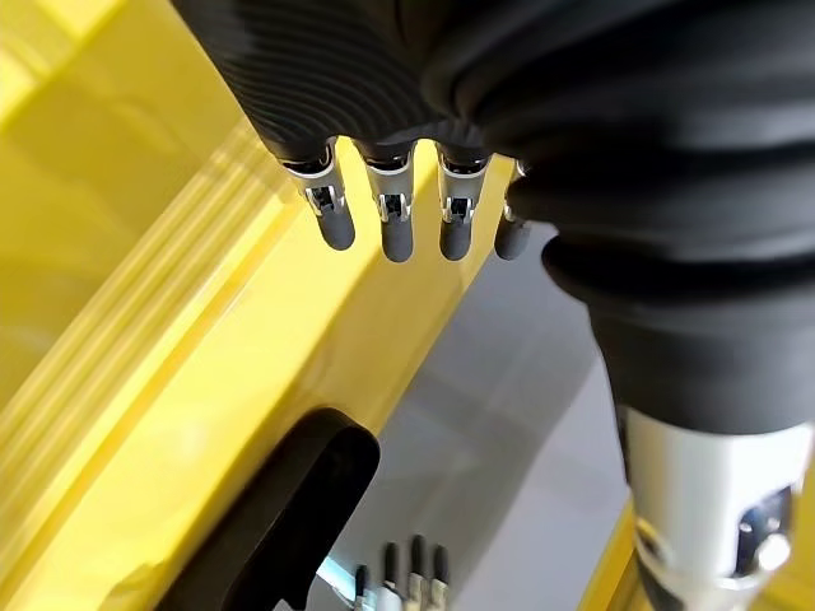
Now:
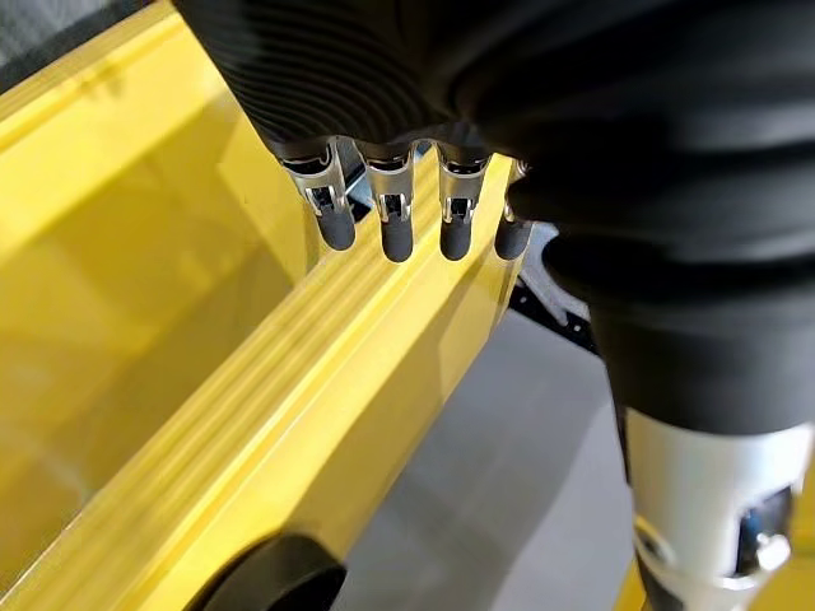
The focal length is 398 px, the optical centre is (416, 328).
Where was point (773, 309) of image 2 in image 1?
on the gripper
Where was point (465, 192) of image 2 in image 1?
on the gripper
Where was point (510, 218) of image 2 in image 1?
on the gripper
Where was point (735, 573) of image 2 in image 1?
on the gripper
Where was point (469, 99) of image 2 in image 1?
on the gripper
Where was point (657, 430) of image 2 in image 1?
on the gripper
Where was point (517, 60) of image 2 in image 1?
on the gripper
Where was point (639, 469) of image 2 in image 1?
on the gripper
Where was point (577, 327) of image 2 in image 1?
hidden
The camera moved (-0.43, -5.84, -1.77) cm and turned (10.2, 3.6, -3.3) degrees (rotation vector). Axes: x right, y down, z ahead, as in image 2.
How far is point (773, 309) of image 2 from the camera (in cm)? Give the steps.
In image 1: it moves with the camera, so can't triangulate
Estimated depth ≈ 4.8 cm
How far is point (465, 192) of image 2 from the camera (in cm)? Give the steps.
In image 1: it moves with the camera, so can't triangulate
Estimated depth ≈ 15.3 cm
